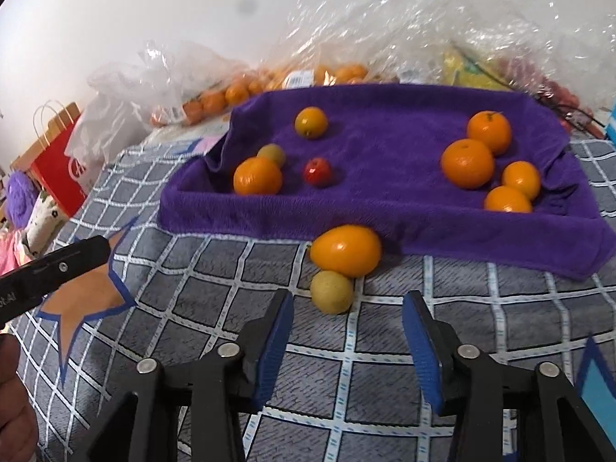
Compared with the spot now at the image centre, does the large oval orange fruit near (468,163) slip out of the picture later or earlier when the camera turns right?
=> later
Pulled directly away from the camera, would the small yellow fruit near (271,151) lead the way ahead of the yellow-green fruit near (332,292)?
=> yes
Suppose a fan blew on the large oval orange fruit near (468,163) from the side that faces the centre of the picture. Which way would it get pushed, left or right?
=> right
